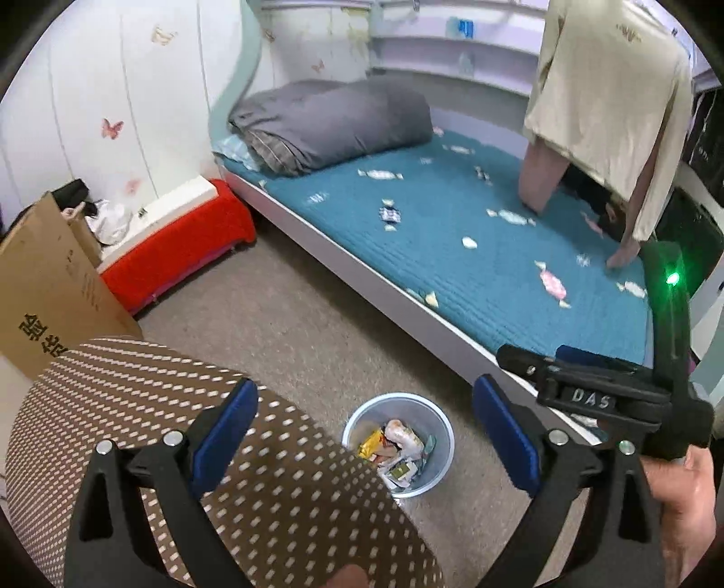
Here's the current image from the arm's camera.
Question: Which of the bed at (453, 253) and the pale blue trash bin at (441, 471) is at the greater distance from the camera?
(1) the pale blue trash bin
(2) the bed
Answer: (2) the bed

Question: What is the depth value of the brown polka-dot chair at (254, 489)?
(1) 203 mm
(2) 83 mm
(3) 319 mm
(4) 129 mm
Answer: (4) 129 mm

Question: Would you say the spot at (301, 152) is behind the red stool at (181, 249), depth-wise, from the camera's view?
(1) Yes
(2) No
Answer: (2) No

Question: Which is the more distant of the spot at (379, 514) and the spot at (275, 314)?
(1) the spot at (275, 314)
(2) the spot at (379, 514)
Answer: (1) the spot at (275, 314)

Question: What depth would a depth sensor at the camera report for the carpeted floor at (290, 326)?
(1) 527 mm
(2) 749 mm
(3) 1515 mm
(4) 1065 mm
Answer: (4) 1065 mm

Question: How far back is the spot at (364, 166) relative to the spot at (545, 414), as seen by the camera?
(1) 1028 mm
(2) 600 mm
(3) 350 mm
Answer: (2) 600 mm

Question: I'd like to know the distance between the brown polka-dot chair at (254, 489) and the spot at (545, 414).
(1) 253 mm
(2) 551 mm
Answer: (2) 551 mm

